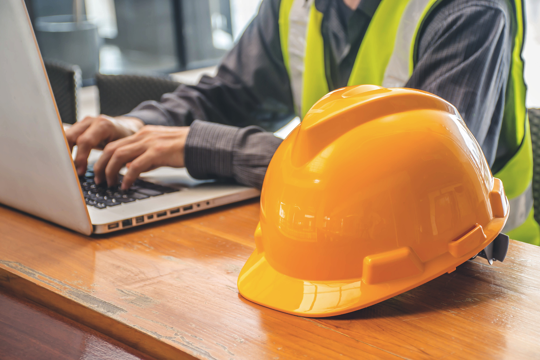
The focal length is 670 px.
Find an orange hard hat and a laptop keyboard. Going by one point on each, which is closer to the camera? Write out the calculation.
Orange hard hat: at (370, 204), depth ≈ 62.3 cm
Laptop keyboard: at (115, 192), depth ≈ 88.4 cm
Depths: 62.3 < 88.4
Answer: orange hard hat
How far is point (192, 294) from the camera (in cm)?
68.6
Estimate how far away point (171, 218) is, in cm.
84.6
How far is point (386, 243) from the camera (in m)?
0.628
